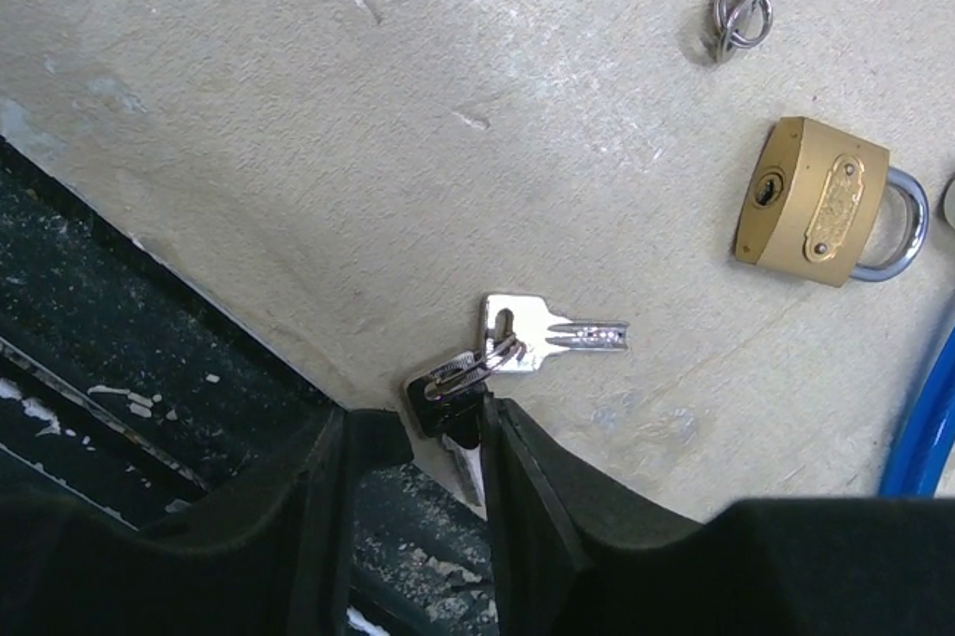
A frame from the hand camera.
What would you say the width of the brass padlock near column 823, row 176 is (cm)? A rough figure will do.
4 cm.

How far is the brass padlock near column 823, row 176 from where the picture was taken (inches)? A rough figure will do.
6 in.

